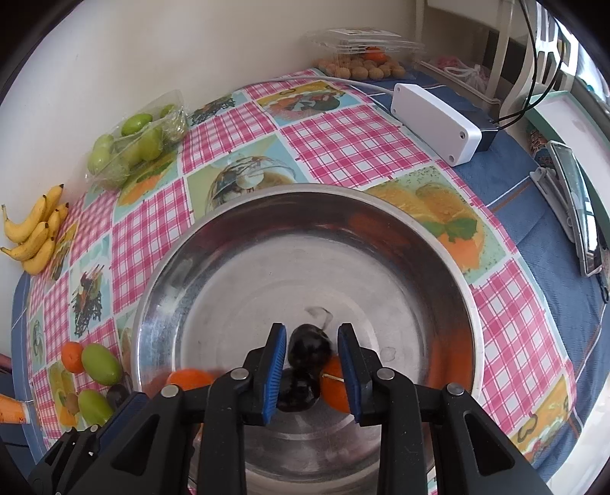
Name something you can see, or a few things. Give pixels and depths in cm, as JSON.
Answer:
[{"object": "dark plum", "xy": [309, 348], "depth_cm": 12.7}, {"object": "steel bowl", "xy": [305, 248], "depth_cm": 17.4}, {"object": "blurred orange", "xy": [189, 379], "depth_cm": 12.9}]

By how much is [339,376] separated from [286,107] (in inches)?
12.26

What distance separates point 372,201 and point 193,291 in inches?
5.82

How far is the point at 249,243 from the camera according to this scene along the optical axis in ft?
0.581

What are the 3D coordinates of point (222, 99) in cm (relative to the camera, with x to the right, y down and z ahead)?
(-14.9, -29.1, 30.5)

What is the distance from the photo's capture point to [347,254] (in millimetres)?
167

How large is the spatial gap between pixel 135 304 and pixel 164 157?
21.5 cm

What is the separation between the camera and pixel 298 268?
0.560 feet

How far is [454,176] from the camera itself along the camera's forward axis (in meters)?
0.189

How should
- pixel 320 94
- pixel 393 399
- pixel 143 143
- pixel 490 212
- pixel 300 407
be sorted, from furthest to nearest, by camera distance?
1. pixel 320 94
2. pixel 143 143
3. pixel 490 212
4. pixel 300 407
5. pixel 393 399

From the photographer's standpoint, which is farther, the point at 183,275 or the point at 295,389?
the point at 183,275

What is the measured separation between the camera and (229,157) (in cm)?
23.0

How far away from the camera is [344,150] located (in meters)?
0.214

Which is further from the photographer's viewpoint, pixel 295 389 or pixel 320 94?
pixel 320 94

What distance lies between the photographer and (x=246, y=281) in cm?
17.1

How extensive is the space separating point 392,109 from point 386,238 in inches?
7.88

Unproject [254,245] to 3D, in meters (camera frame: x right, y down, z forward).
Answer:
(-0.043, -0.018, 0.178)

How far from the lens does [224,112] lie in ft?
0.938
